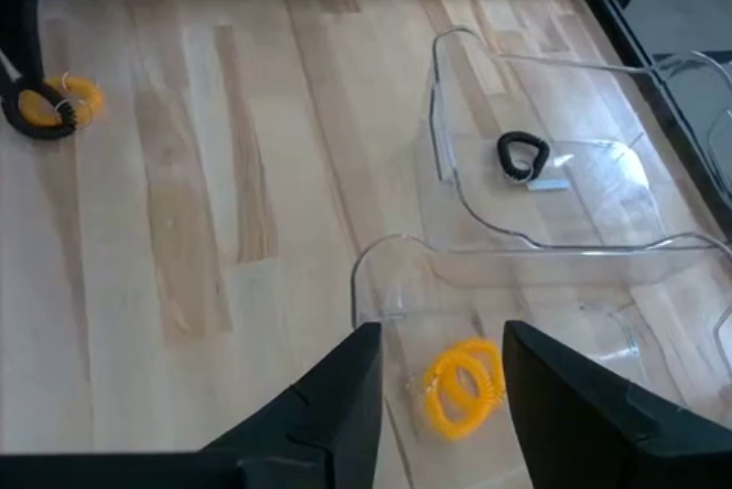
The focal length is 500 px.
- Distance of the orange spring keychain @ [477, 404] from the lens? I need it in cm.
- Approx. 33.4 cm.
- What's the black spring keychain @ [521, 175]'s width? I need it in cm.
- Approx. 4.6 cm.
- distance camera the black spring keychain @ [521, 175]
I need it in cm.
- Approx. 43.4 cm.
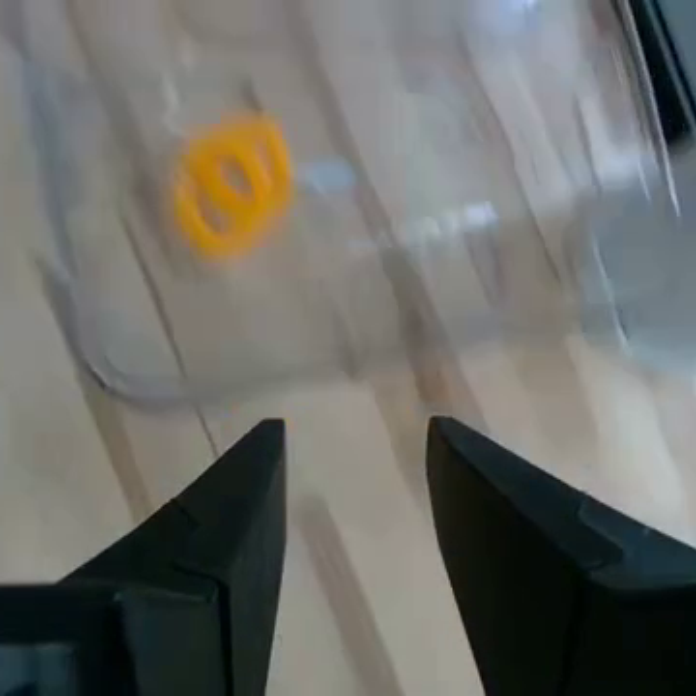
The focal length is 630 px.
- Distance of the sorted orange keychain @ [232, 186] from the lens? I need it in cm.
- Approx. 30.5 cm.
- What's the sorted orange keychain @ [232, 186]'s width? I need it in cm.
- Approx. 6.1 cm.
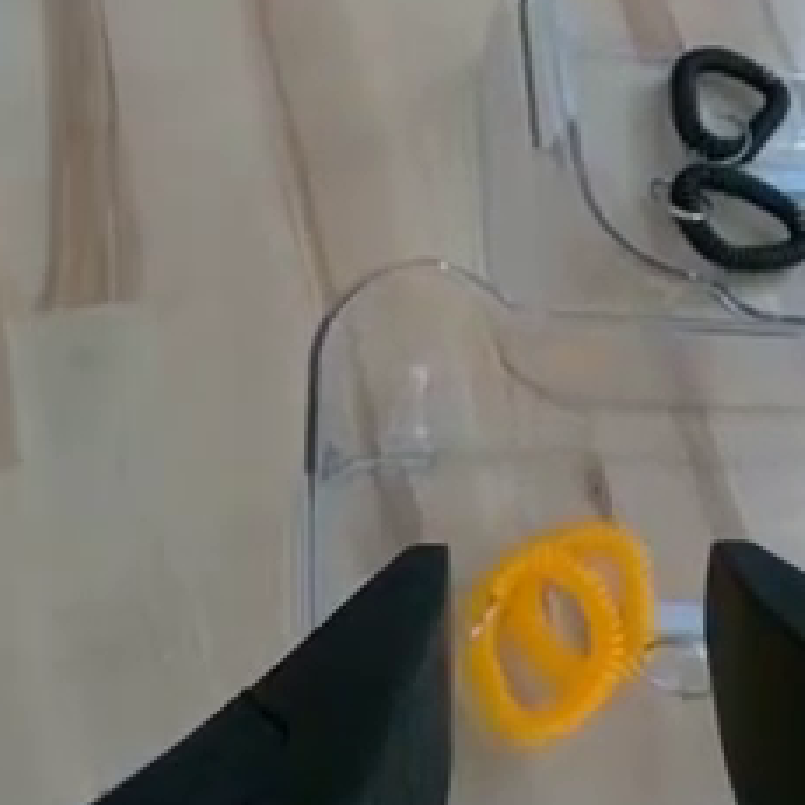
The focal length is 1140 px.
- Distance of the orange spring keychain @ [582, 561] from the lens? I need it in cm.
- Approx. 34.7 cm.
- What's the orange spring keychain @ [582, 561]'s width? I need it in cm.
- Approx. 6.9 cm.
